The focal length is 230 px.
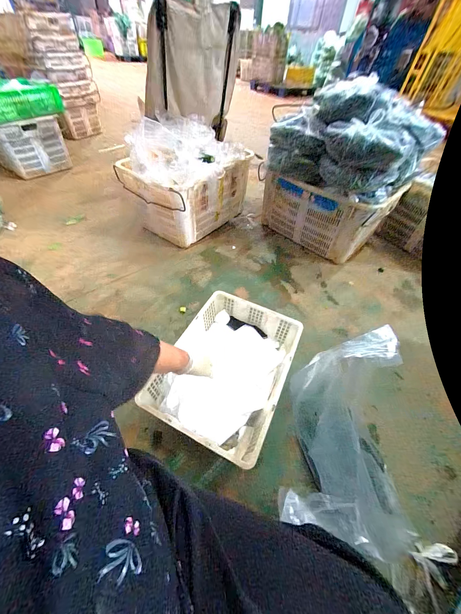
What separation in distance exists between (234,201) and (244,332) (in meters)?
0.971

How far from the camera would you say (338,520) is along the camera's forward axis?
0.430 meters

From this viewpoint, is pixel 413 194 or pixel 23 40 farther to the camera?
pixel 23 40

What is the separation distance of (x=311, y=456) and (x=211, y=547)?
0.410 m

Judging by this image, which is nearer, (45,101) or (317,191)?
(317,191)

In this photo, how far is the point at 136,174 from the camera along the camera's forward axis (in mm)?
1073

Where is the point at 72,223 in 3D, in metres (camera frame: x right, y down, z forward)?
(-0.992, -0.529, 1.458)

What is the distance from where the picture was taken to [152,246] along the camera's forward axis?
132.1 centimetres

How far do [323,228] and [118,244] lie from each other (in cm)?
112.5

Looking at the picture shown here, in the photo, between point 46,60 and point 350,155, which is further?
point 46,60

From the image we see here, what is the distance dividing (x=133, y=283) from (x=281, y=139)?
1.007m

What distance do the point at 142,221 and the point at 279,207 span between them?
800 mm

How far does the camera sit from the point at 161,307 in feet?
3.379

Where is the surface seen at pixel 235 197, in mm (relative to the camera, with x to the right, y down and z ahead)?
(34, -700, 1483)

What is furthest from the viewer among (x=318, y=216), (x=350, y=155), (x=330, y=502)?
(x=318, y=216)

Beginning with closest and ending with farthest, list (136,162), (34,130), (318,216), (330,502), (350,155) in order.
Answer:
(330,502)
(350,155)
(136,162)
(318,216)
(34,130)

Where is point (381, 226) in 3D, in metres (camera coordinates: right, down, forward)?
(0.935, -0.499, 1.437)

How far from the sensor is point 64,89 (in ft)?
6.189

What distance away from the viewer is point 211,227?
4.596 feet

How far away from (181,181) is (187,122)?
44.5cm

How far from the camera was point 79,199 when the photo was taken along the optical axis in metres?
1.703

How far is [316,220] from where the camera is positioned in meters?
1.226

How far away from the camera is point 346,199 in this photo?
1.041 metres
